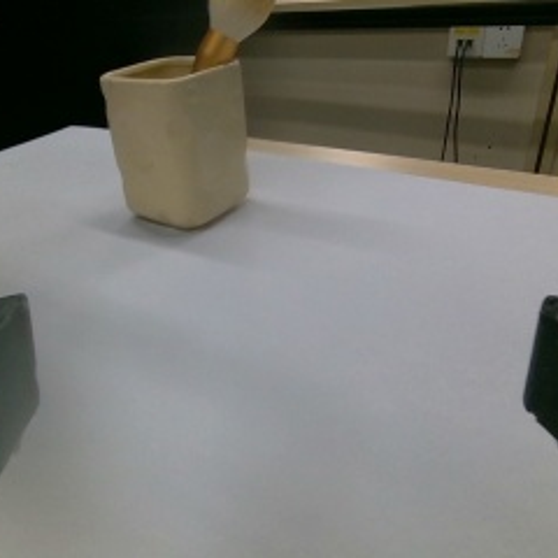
* **the cream square cup at pixel (x=175, y=110) grasp width:** 0.10 meters.
* **depth of the large makeup brush at pixel (x=219, y=49):** 0.35 meters.
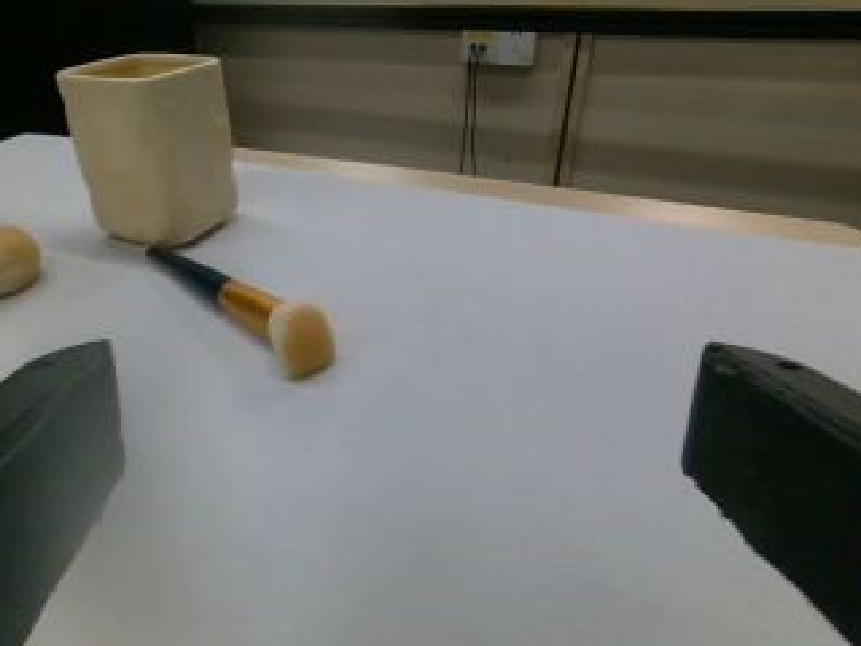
* **depth of the cream square cup at pixel (x=146, y=100):** 0.33 meters.
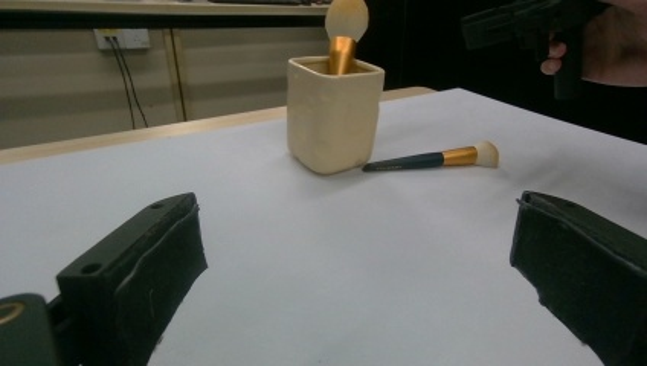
* **depth of the cream square cup at pixel (x=333, y=101):** 0.31 meters.
